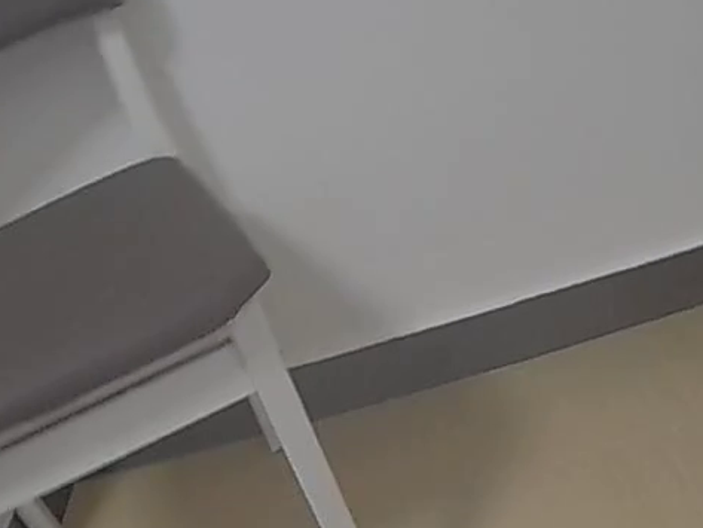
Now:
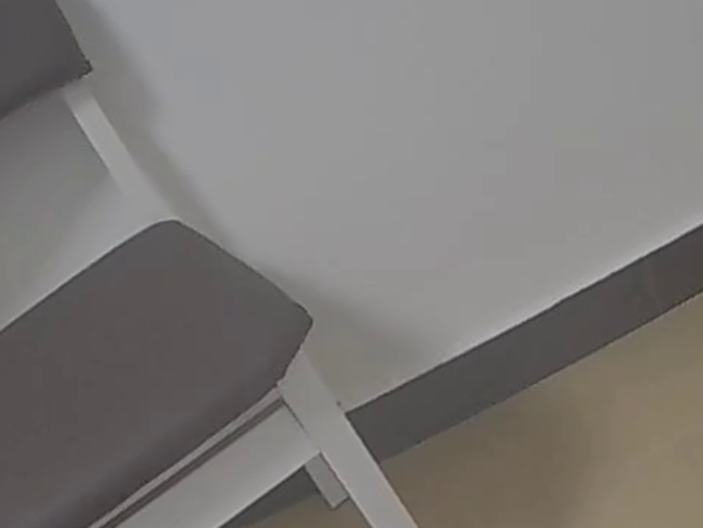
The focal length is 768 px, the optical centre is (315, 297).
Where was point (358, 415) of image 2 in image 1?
[303, 371]
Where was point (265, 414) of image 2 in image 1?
[211, 348]
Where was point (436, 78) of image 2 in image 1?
[440, 72]
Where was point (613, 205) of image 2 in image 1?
[584, 223]
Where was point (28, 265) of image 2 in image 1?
[31, 174]
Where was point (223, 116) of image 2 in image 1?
[235, 70]
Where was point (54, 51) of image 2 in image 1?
out of view
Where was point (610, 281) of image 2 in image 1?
[568, 293]
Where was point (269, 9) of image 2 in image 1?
out of view
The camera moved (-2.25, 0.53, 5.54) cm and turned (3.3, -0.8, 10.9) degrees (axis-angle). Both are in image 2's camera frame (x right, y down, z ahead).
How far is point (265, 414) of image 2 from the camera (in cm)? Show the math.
Match in image 1: (211, 348)
Lens distortion: small
Corrected for the turn = (211, 348) rotated by (-3.3, 0.8, -10.9) degrees = (237, 410)
Shift in x = 237 - 265 = -28 px
Pixels from centre = 237 - 315 = -78 px
Depth = (focal length * move right - pixels from centre * move ahead) / shift = (768 * (-2.25) - (-78) * 5.54) / (-28) = (-1728 - (-432.12)) / (-28) = -1295.88 / (-28) = 46.3 cm
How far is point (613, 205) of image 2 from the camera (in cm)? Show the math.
Match in image 1: (584, 223)
Lens distortion: too large to triangulate
Estimated depth ≈ 86.4 cm
